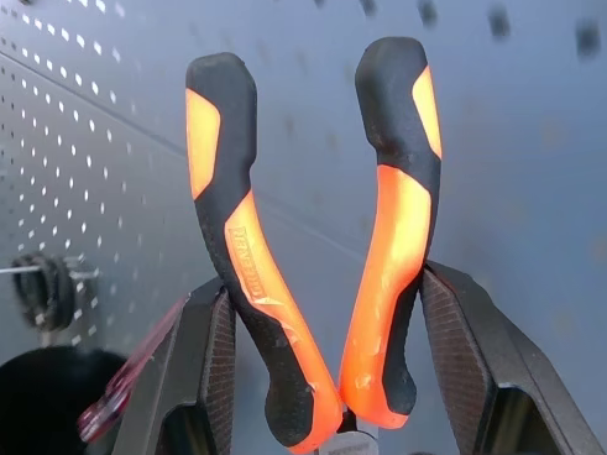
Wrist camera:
How far does pixel [282, 9] lie from the point of view of this shot? Use inches. -> 8.2 in
How far is pixel [282, 9] located from pixel [482, 354]? Use inches. -> 6.5 in
Which of pixel [537, 156] or pixel [388, 14] is the shorter distance from the camera? -> pixel [537, 156]
does the camera sit more than 13 in from pixel [29, 386]
Answer yes or no. -> no
How far apart, point to point, are pixel [29, 386] and pixel [537, 156]? Use inches. -> 10.3 in
